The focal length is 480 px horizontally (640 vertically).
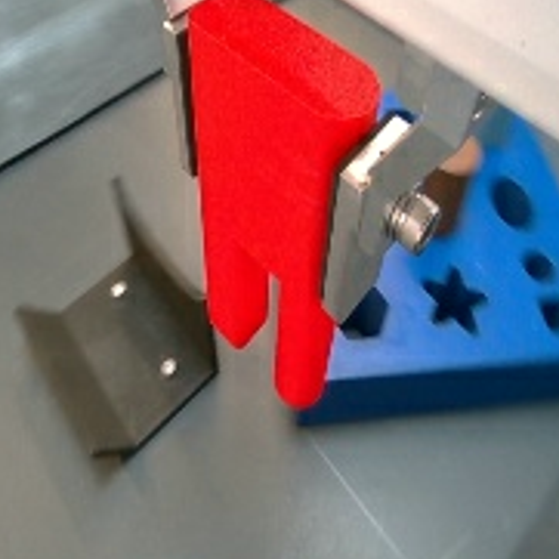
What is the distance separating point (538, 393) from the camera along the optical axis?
35.9cm

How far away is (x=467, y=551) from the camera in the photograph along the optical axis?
1.038 ft

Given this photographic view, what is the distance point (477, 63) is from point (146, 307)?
0.35m

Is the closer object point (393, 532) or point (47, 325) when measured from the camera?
point (393, 532)

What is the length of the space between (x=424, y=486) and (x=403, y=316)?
9.0cm

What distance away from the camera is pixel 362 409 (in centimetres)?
34.7

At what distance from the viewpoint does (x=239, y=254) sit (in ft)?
0.53

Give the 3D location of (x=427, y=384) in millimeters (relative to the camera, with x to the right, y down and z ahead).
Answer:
(101, 54, 334)

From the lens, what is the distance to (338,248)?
4.81 inches

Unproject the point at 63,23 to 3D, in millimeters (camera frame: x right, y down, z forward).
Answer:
(-231, -206, 508)

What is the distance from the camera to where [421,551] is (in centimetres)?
31.5

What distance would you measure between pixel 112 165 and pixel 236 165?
1.281 ft

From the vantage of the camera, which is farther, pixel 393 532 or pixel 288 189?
pixel 393 532

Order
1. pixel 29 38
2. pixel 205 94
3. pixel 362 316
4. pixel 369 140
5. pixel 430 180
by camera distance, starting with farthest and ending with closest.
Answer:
pixel 29 38 → pixel 362 316 → pixel 430 180 → pixel 205 94 → pixel 369 140

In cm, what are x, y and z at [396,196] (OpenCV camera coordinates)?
(2.6, -1.4, 10.9)

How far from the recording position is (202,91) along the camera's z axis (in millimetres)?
131

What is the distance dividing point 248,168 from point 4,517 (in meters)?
0.30

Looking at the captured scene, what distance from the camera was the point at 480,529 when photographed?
12.72 inches

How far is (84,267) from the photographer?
422 millimetres

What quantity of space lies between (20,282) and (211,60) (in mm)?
363

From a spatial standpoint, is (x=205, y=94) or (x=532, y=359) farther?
(x=532, y=359)

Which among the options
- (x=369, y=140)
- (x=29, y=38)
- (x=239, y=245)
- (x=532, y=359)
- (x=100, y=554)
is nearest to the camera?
(x=369, y=140)

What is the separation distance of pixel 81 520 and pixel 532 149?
0.42m
